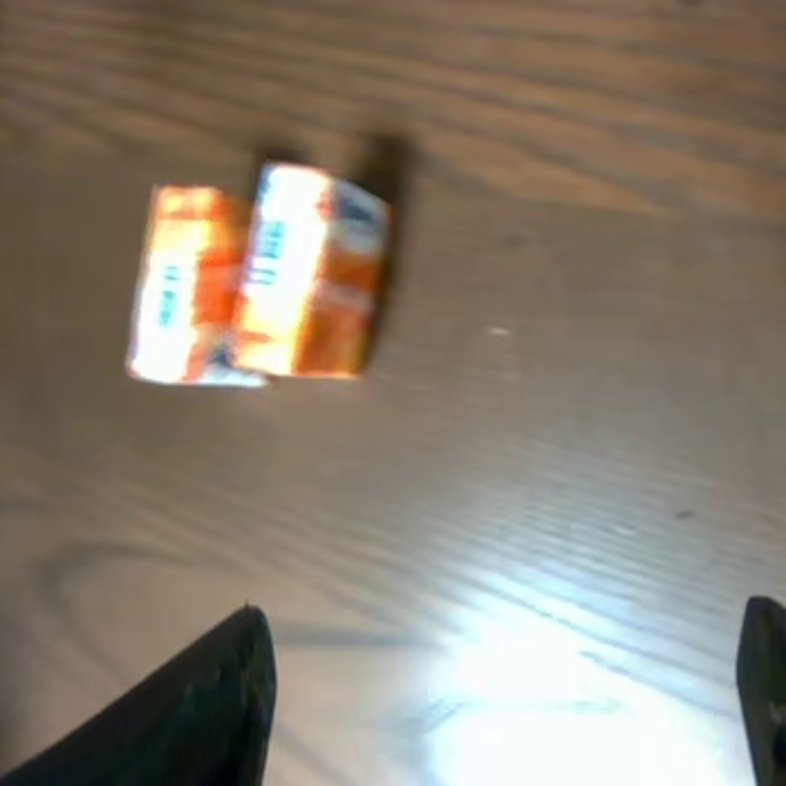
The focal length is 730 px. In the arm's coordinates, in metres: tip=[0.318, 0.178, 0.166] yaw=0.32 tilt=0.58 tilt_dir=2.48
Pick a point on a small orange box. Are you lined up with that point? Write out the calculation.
Small orange box: pixel (323, 222)
Going straight down, the gripper lands at: (664, 519)
Error right in the picture ≈ -0.108 m
Error up in the picture ≈ 0.103 m
Picture right, in the arm's axes = (cos(yaw), sin(yaw)) = (cos(0.32), sin(0.32)) = (0.949, 0.315)
Picture up, in the arm's axes = (-sin(yaw), cos(yaw)) = (-0.315, 0.949)
Move = error right × picture right + error up × picture up = -0.108 × (0.949, 0.315) + 0.103 × (-0.315, 0.949) = (-0.135, 0.064) m
New position = tip + move = (0.318, 0.178) + (-0.135, 0.064) = (0.183, 0.242) m
Length of the move = √((-0.135)² + 0.064²) = 0.149 m
Lined up (within 0.02 m)? 0.149 ≥ 0.02, so no
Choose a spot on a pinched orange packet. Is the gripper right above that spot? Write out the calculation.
Pinched orange packet: pixel (189, 289)
Going straight down, the gripper lands at: (664, 519)
Error right in the picture ≈ -0.166 m
Error up in the picture ≈ 0.084 m
Picture right, in the arm's axes = (cos(yaw), sin(yaw)) = (cos(0.32), sin(0.32)) = (0.949, 0.315)
Picture up, in the arm's axes = (-sin(yaw), cos(yaw)) = (-0.315, 0.949)
Move = error right × picture right + error up × picture up = -0.166 × (0.949, 0.315) + 0.084 × (-0.315, 0.949) = (-0.184, 0.027) m
New position = tip + move = (0.318, 0.178) + (-0.184, 0.027) = (0.134, 0.205) m
Length of the move = √((-0.184)² + 0.027²) = 0.186 m
Lined up (within 0.02 m)? 0.186 ≥ 0.02, so no
